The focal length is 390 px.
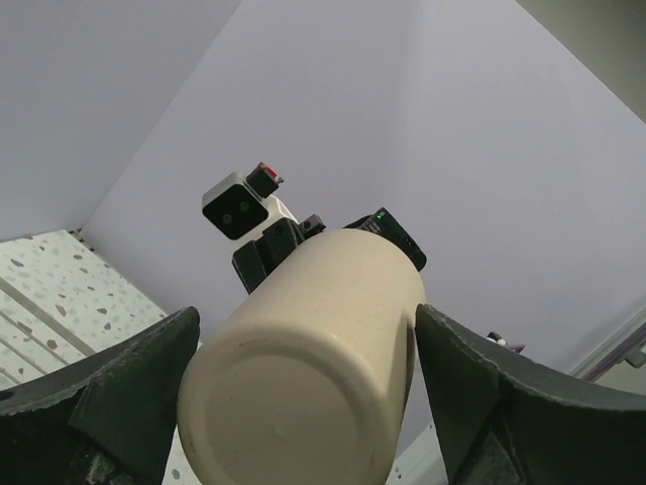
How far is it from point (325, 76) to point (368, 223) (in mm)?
522

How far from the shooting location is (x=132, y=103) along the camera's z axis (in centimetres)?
72.5

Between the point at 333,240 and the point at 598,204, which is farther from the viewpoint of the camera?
the point at 598,204

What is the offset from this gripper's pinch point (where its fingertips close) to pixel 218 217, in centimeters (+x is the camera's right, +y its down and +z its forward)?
(-8.0, -4.7, 16.5)

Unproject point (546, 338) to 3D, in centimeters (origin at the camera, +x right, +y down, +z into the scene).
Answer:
(45.9, 19.7, 82.5)

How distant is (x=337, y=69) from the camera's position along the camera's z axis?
30.38 inches

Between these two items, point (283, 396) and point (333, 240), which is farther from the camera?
point (333, 240)

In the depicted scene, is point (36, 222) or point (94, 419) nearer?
point (94, 419)

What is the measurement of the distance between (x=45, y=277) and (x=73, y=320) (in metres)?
0.104

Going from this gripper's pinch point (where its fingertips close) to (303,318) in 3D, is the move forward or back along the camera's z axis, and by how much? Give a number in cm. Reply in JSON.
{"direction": "back", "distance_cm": 4.0}

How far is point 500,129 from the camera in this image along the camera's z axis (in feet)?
2.476

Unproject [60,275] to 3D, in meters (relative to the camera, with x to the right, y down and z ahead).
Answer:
(-0.500, 0.055, 0.723)

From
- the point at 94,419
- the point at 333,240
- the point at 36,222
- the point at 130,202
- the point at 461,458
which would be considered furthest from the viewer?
the point at 130,202

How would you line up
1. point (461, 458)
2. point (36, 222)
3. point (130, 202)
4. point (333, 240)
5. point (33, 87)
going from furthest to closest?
point (130, 202) > point (36, 222) > point (33, 87) > point (333, 240) > point (461, 458)

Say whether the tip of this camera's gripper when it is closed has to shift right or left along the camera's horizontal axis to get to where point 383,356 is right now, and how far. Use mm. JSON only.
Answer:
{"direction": "right", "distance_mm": 24}

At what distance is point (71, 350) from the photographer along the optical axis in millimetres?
617

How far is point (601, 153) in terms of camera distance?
2.432 ft

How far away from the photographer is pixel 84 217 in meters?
0.871

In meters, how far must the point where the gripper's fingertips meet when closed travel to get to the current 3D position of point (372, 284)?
0.026

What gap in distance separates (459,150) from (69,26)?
0.656m

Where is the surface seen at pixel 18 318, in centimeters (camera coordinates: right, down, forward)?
(-47.5, 11.1, 59.4)

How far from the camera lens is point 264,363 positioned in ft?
0.340

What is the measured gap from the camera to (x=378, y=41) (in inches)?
29.60

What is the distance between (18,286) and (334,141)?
612 millimetres

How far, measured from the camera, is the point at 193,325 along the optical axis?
0.141 meters

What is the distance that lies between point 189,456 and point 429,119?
0.762 m

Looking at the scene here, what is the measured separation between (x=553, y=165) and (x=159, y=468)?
834 mm
